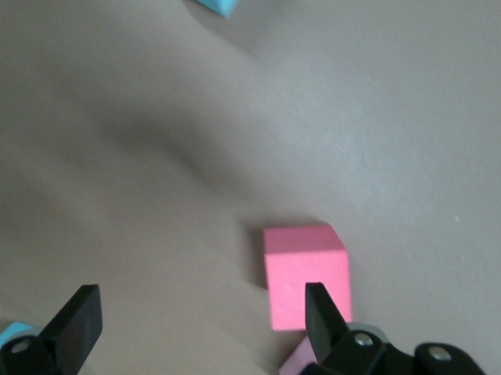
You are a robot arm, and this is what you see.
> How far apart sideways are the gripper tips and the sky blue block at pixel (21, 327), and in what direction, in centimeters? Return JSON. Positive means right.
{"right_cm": -18.6}
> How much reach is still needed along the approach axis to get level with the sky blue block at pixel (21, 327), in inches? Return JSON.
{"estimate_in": 6.2}
